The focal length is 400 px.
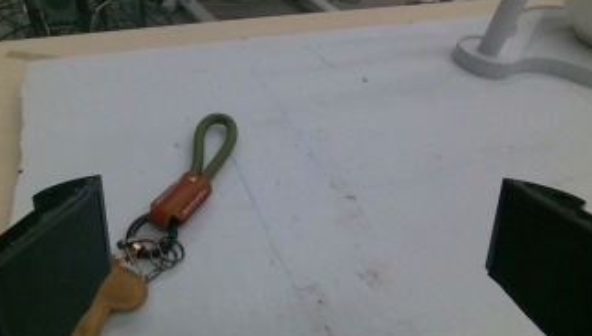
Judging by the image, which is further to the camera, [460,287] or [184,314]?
[460,287]

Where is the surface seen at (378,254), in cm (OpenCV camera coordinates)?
(4.6, 4.9, 23.0)

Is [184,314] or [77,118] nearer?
[184,314]

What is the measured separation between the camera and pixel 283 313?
19.6cm

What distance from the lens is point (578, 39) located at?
0.45 meters

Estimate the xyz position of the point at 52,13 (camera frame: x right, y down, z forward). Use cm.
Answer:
(-79.4, -50.3, 122.3)

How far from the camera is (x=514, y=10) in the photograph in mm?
370

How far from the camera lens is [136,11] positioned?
148.4 centimetres

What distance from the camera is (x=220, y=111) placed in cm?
30.0

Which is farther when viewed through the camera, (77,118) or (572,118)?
(572,118)

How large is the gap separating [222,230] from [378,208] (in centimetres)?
9.8

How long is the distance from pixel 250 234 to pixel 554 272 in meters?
0.16

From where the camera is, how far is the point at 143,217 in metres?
0.21

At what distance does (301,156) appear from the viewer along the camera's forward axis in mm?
277

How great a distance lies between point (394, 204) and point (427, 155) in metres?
0.06

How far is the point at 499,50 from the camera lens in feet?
1.30

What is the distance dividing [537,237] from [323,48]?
1.091 feet

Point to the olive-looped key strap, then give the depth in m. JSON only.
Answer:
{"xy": [184, 195], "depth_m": 0.221}
